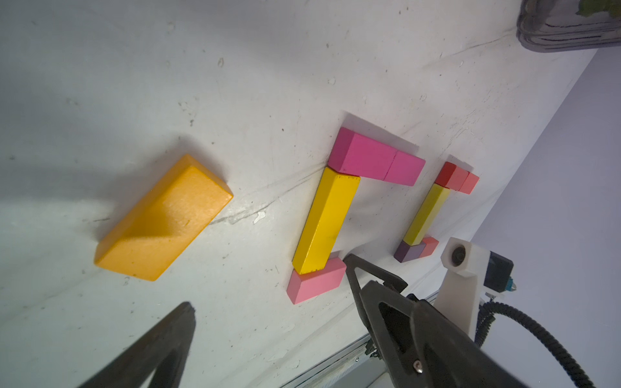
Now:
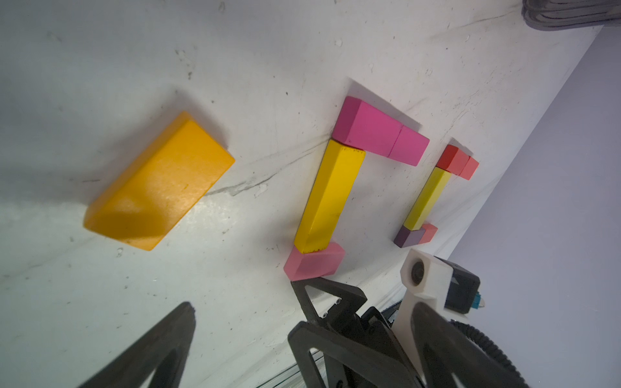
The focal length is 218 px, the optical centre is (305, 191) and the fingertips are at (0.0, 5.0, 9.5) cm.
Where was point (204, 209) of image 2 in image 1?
[205, 238]
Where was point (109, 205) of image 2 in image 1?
[118, 243]
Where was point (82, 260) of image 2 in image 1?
[92, 289]
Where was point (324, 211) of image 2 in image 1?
[321, 234]
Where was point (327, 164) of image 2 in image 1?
[323, 190]
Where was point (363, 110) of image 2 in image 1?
[357, 141]
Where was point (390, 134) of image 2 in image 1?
[384, 160]
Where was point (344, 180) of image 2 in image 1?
[340, 205]
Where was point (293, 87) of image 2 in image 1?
[289, 124]
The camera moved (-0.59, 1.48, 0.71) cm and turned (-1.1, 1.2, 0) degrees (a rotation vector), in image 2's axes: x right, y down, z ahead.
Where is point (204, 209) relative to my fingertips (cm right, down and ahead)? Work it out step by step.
Same point in image 1: (205, 238)
Lens distortion: small, but non-square pixels can throw off triangulation
Depth ~ 12.8 cm
Right of the camera = (x - centre x) * depth / focal length = (204 - 305) * 12.8 / 218 = -5.9 cm
Down from the camera = (y - centre y) * depth / focal length = (209 - 191) * 12.8 / 218 = 1.1 cm
Offset = (right, down, depth) - fingertips = (-5.9, 1.1, 12.8) - (0.0, 5.0, 9.5) = (-5.9, -3.9, 3.3) cm
Would closing now pinch that exact spot? no
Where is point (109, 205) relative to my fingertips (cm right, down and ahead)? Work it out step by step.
Same point in image 1: (118, 243)
Lens distortion: small, but non-square pixels can throw off triangulation
Depth ~ 8.8 cm
Right of the camera = (x - centre x) * depth / focal length = (109 - 305) * 8.8 / 218 = -7.9 cm
Down from the camera = (y - centre y) * depth / focal length = (205 - 191) * 8.8 / 218 = 0.6 cm
Offset = (right, down, depth) - fingertips = (-7.9, 0.6, 8.8) - (0.0, 5.0, 9.5) = (-7.9, -4.4, -0.7) cm
Would closing now pinch that exact spot? no
